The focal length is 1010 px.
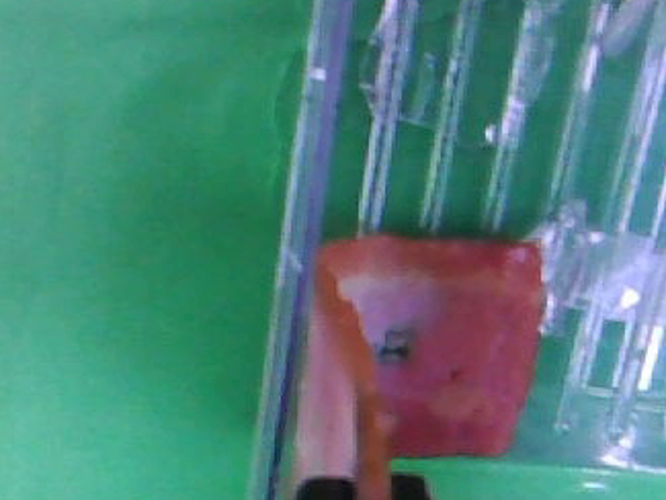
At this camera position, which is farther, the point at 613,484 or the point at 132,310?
the point at 613,484

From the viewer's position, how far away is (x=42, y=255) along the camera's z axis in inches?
6.92

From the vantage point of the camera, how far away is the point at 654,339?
19.0 cm

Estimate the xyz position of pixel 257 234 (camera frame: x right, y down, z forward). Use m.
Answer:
(-0.013, -0.003, 0.178)

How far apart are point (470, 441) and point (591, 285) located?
3.7 cm

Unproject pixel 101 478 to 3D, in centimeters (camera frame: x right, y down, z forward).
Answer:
(-4.3, 4.3, 19.0)

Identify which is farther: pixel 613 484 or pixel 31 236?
pixel 613 484

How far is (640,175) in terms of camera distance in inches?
7.08

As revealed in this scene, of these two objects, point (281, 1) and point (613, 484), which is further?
point (613, 484)

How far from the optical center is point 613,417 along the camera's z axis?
0.195 meters

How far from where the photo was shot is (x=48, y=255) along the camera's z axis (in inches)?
6.93

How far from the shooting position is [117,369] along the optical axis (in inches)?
7.23

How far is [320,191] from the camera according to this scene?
17.6 cm

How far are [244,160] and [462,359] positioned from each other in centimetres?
5.3

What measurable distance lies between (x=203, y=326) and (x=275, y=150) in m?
0.035

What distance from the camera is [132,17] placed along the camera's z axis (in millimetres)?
165

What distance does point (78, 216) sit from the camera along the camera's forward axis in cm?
17.4

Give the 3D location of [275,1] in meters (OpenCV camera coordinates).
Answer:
(-0.009, -0.040, 0.166)

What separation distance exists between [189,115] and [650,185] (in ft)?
0.269

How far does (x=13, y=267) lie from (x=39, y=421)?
0.030 meters

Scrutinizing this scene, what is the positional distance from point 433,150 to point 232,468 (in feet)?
0.234
